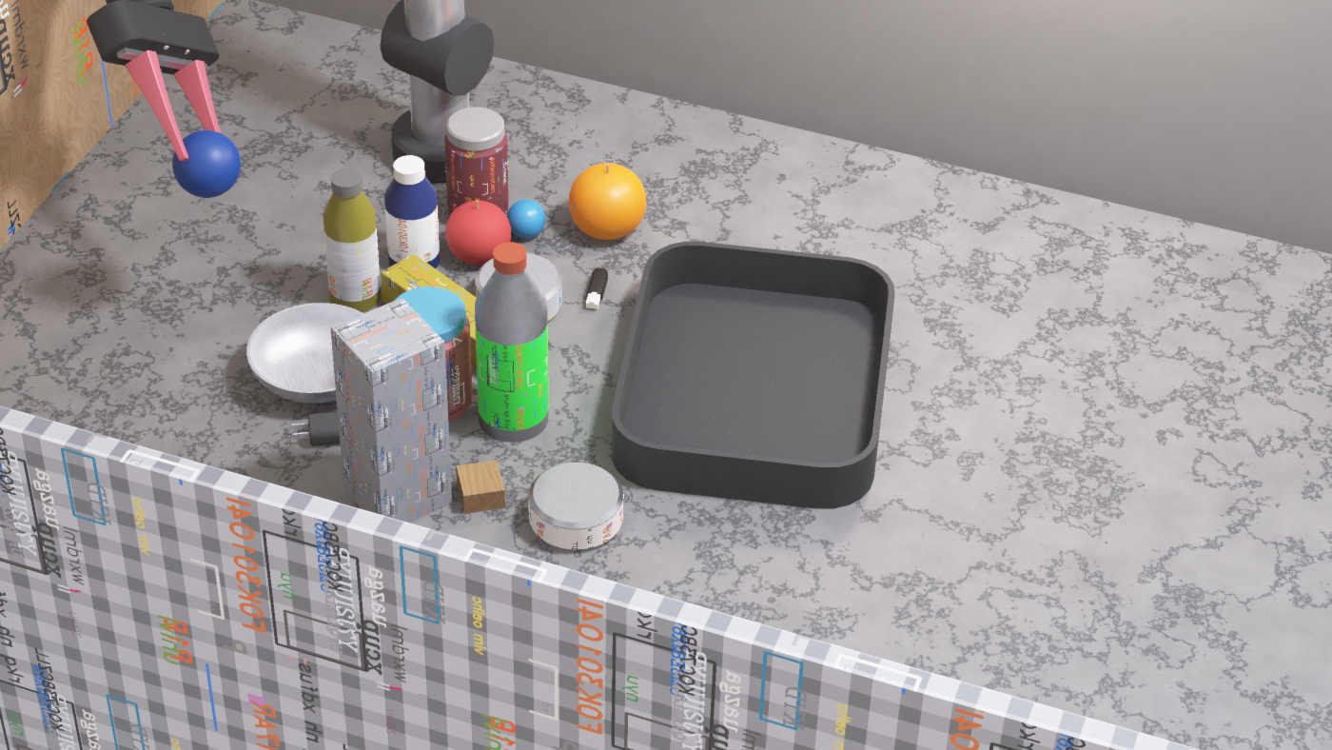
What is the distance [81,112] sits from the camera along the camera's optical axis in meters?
2.675

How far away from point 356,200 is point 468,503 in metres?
0.336

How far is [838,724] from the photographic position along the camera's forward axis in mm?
1767

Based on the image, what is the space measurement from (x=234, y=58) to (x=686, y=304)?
0.647m

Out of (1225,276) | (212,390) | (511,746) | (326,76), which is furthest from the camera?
(326,76)

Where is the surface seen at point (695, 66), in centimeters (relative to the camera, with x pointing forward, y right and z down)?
(284.4, 3.3, -34.2)

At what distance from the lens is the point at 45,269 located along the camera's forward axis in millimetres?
2564

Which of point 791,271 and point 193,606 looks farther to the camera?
point 791,271

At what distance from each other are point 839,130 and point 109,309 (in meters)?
0.826

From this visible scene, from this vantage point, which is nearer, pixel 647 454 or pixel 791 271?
pixel 647 454

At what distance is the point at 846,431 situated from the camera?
2410 mm

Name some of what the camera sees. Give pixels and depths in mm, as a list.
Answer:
- bottle [351,244]: 2468 mm
- bowl [298,351]: 2473 mm

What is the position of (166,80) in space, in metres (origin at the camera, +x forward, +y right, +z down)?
(2.811, -0.548, -0.323)

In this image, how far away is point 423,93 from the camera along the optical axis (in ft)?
8.648

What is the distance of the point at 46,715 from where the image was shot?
2.111 metres

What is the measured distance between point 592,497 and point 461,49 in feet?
1.799

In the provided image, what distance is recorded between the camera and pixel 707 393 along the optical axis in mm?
2445

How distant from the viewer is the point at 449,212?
8.619 feet
